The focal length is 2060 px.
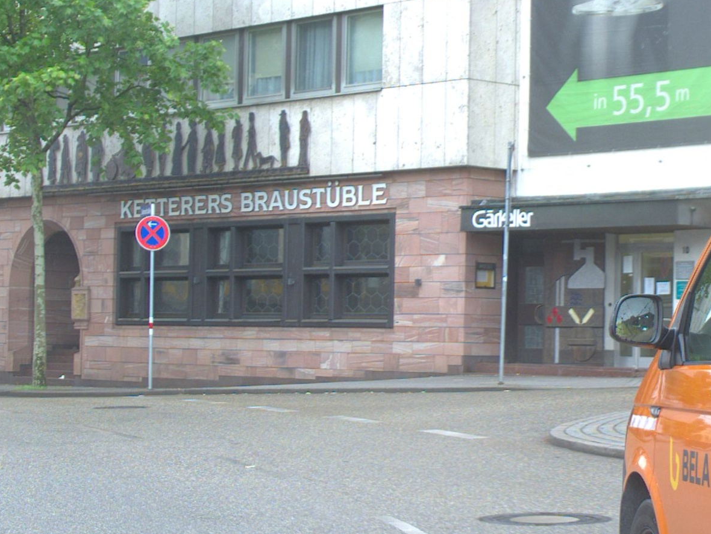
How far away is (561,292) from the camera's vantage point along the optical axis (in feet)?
125

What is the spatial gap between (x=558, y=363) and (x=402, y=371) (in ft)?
10.3

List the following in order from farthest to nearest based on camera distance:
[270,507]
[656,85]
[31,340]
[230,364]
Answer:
[31,340] → [230,364] → [656,85] → [270,507]

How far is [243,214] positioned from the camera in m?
43.4

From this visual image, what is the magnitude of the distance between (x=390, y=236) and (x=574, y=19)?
5.66m

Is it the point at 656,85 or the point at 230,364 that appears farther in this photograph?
the point at 230,364

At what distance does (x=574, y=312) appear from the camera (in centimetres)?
3735

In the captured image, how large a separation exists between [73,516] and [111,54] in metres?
25.1

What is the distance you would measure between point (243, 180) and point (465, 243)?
21.6ft

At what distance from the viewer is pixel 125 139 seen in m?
39.9

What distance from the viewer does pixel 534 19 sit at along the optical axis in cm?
3828

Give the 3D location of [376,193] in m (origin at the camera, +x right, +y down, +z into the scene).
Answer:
(0.40, -1.42, 40.15)

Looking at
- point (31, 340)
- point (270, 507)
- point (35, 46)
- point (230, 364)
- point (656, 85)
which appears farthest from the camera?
point (31, 340)

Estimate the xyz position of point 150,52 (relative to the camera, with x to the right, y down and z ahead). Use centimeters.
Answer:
(-388, -403, 3929)

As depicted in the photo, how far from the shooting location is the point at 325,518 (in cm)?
1453

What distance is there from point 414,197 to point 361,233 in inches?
78.8

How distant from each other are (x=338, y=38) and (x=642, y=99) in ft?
24.4

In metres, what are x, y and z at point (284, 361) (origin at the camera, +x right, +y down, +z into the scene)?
(-1.44, 1.90, 42.11)

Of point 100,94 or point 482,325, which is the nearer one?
point 482,325

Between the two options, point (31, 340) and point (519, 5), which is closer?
point (519, 5)

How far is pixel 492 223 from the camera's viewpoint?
122ft

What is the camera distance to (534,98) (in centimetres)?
3824

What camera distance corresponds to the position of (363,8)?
132 feet
